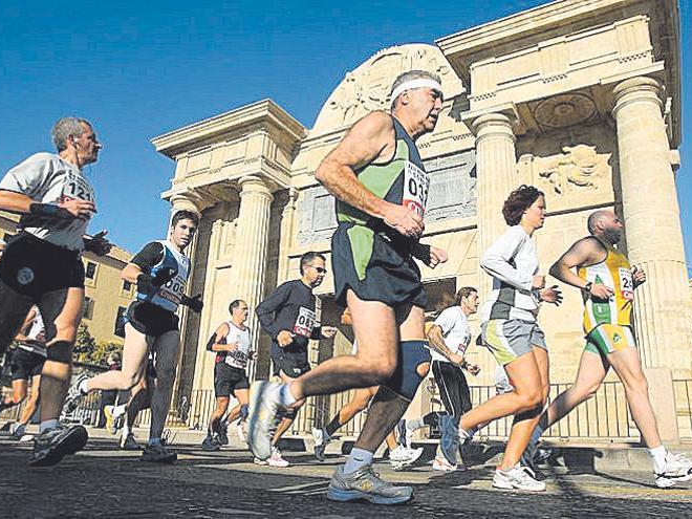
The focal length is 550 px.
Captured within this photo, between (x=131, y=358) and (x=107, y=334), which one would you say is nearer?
(x=131, y=358)

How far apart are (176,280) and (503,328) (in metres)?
3.10

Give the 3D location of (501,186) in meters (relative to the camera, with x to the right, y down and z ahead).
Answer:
(3.72, -1.75, 12.88)

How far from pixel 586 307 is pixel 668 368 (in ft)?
21.1

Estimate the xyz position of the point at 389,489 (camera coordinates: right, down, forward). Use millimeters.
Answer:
(190, 994, 2371)

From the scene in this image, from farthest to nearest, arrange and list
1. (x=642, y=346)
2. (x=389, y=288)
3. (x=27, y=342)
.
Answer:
(x=642, y=346), (x=27, y=342), (x=389, y=288)

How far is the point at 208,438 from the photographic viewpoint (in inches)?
316

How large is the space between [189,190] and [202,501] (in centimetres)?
1814

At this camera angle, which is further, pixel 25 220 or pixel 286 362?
pixel 286 362

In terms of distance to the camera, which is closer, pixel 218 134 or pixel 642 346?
pixel 642 346

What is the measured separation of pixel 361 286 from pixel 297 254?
594 inches

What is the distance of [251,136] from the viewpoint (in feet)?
59.8

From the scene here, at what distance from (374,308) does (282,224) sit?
15.8 meters

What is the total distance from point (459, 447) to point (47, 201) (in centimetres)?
474

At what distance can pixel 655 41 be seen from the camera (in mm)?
12439

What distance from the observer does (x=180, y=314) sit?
1897 cm

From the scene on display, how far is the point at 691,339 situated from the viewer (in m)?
10.1

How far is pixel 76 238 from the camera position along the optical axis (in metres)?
3.85

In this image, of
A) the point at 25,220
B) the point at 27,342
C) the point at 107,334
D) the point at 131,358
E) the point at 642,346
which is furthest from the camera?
the point at 107,334

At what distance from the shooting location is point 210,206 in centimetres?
2012

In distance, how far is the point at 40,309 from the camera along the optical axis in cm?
371

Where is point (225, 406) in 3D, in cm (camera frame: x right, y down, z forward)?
(-171, 211, 804)

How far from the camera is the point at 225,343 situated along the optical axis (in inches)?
303
